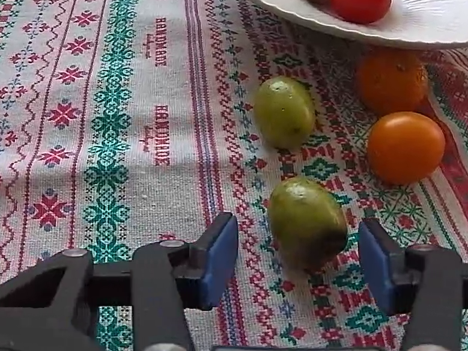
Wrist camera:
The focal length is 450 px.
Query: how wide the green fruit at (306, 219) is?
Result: 27 mm
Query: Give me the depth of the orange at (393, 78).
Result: 218 mm
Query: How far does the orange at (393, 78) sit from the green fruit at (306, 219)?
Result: 95 mm
